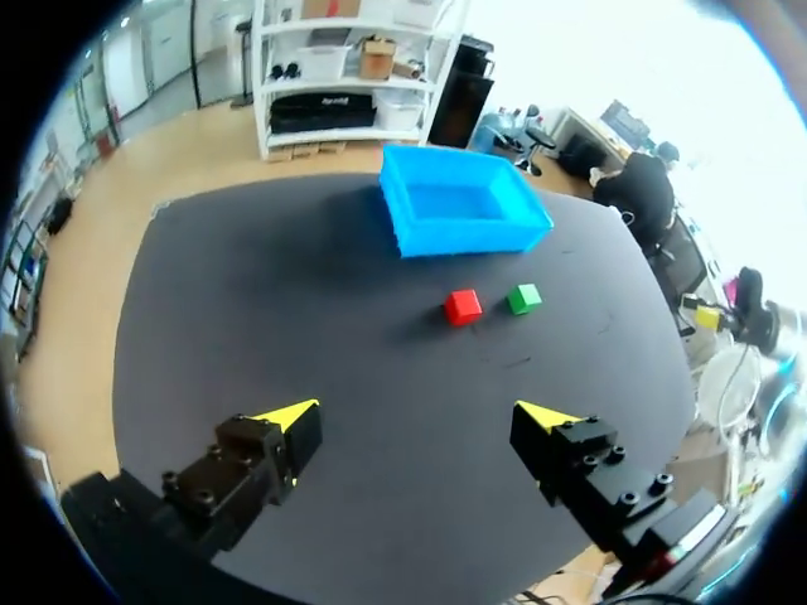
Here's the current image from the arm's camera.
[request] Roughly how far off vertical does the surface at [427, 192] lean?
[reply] About 87°
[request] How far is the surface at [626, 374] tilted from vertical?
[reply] About 90°
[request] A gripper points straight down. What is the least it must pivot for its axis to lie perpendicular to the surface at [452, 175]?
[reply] About 84°
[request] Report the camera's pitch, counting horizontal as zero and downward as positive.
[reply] About 60°
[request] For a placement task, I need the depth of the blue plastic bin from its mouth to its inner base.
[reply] About 6.7 centimeters
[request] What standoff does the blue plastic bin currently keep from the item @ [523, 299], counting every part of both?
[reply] About 6.4 centimeters
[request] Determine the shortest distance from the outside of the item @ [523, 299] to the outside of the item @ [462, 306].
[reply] About 6.5 centimeters
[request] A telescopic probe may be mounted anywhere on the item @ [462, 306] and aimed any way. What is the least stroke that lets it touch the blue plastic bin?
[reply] About 6.5 centimeters
